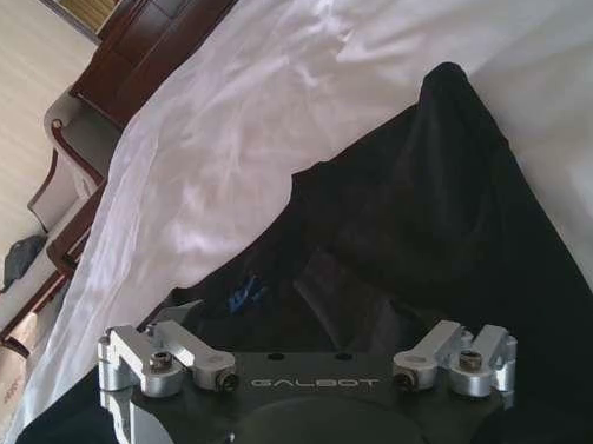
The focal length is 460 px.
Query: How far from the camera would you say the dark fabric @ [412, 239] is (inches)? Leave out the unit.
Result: 10.9
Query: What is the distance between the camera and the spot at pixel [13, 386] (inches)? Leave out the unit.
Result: 125.9
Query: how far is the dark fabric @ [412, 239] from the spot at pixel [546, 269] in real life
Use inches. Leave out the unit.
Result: 3.3
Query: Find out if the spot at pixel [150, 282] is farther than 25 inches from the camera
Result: no
